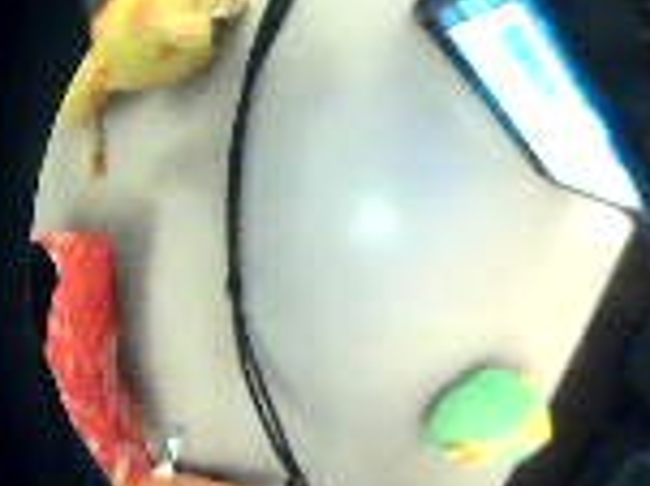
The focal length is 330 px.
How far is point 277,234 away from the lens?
6.95 inches

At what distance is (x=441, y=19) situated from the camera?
11.2cm

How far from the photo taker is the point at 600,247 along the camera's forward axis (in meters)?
0.167

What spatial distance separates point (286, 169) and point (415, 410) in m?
0.179

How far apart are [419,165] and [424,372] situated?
0.134 m

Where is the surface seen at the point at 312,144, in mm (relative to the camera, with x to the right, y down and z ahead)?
(-8, -46, 159)

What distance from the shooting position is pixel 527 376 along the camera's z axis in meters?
0.211

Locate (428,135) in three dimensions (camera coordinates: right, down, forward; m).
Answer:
(0.048, -0.054, 0.152)

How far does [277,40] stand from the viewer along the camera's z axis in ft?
0.479

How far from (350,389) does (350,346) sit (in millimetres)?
35

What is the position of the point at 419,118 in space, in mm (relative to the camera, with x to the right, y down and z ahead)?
(42, -61, 150)

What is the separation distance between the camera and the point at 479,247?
172 mm

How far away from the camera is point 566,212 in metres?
0.161

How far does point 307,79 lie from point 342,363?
158mm

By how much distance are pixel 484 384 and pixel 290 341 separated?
12.5cm

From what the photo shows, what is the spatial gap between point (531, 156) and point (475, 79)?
0.176ft

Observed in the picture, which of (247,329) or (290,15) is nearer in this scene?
(290,15)

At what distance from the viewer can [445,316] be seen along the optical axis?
0.189 m

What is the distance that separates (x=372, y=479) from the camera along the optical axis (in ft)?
0.848

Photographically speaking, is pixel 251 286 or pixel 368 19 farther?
pixel 251 286
